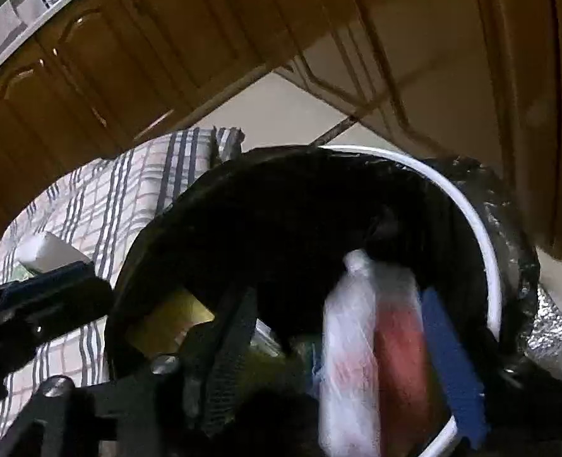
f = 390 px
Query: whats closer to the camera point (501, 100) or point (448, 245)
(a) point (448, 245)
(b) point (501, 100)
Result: (a) point (448, 245)
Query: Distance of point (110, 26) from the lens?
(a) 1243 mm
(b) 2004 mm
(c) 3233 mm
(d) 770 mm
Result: (a) 1243 mm
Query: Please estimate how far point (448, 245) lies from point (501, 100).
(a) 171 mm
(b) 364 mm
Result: (b) 364 mm
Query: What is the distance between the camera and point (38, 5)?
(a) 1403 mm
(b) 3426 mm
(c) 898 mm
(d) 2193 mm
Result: (a) 1403 mm
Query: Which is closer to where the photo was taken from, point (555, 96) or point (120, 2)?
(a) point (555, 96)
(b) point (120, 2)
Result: (a) point (555, 96)
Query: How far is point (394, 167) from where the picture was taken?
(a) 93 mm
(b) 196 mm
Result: (b) 196 mm
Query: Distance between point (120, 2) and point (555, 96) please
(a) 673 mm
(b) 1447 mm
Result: (b) 1447 mm
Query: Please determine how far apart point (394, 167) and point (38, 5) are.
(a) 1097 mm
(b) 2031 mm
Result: (b) 2031 mm
